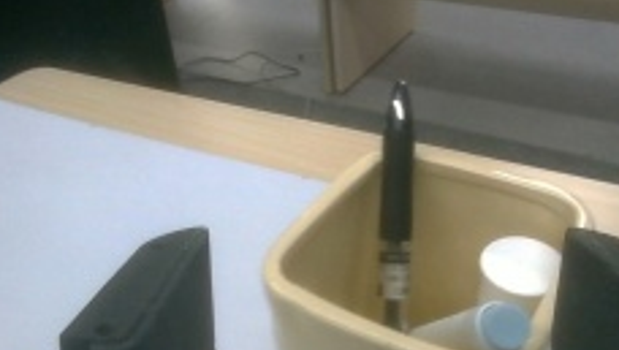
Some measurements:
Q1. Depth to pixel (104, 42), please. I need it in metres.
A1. 1.403 metres

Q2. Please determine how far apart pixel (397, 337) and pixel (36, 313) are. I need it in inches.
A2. 9.7 inches

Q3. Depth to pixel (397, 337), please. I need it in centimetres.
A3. 14.4 centimetres

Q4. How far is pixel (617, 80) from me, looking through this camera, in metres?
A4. 1.901 metres

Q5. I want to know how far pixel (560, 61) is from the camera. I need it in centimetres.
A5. 204.2 centimetres

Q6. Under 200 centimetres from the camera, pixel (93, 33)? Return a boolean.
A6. True

